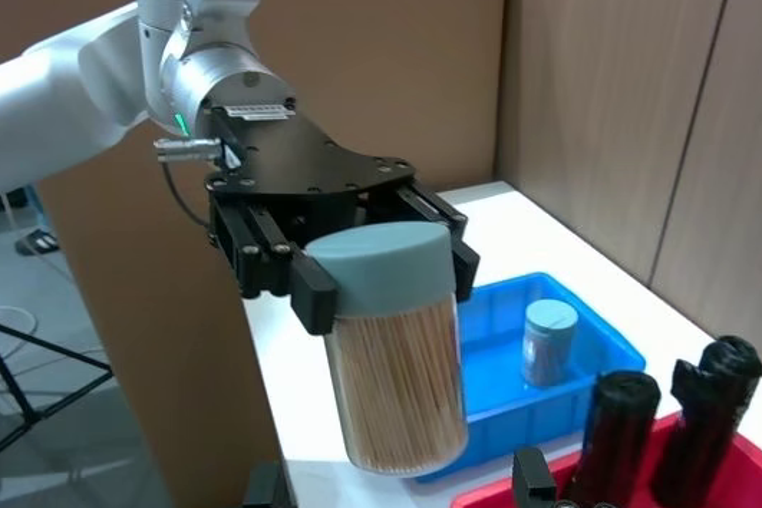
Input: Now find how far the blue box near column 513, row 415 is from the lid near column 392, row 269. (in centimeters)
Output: 35 centimeters.
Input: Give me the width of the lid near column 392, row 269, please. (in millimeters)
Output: 39 millimeters.
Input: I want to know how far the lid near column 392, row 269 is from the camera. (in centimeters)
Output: 18 centimeters.
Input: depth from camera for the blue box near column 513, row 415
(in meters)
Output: 0.49 meters.
